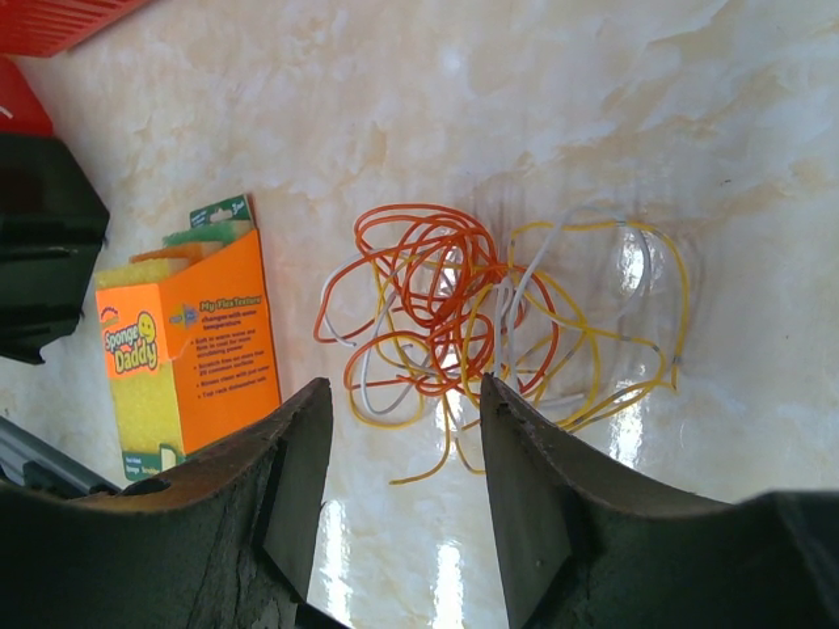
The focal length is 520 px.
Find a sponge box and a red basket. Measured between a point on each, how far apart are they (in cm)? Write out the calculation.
Sponge box: at (188, 343), depth ≈ 26.3 cm
Red basket: at (36, 26), depth ≈ 34.6 cm
Offset in the image plane ≈ 25.4 cm
Depth offset = 34.6 - 26.3 = 8.3 cm
Total distance = sqrt(offset in the image plane^2 + depth offset^2) = sqrt(25.4^2 + 8.3^2) = 26.7 cm
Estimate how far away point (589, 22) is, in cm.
18.4
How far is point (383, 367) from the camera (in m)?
0.263
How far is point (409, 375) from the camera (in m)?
0.254
